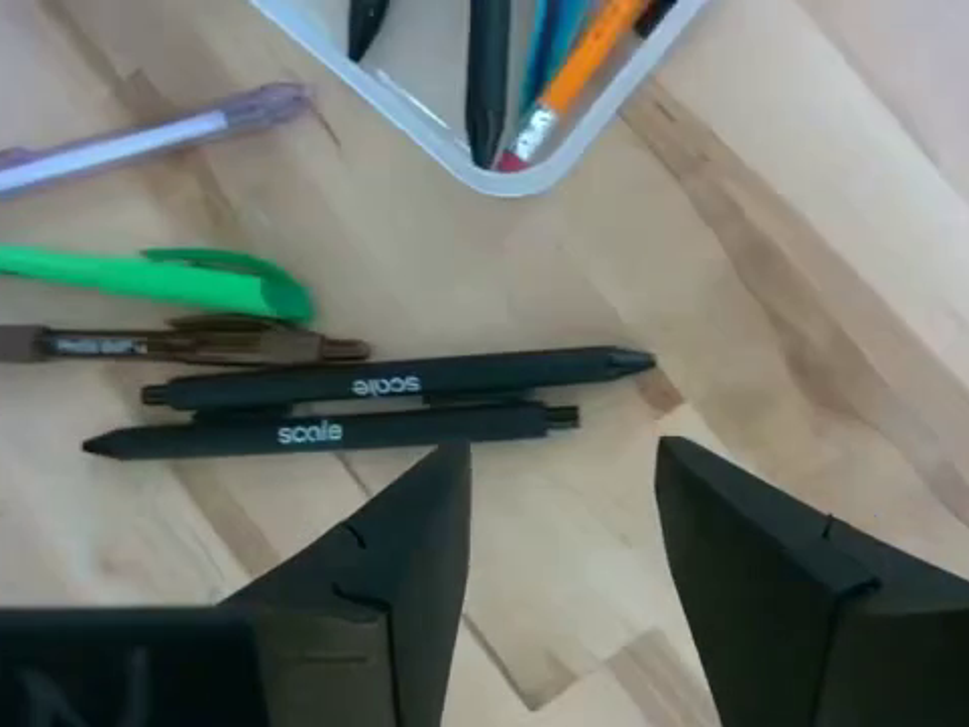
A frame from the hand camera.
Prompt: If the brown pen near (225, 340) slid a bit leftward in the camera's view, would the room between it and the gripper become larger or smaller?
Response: larger

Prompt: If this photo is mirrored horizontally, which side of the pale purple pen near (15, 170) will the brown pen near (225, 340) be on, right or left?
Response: left

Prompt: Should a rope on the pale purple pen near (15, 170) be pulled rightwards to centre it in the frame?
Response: yes

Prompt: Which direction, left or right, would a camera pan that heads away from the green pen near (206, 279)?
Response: right

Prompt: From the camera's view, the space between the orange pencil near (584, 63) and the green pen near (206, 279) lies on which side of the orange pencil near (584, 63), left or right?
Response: left

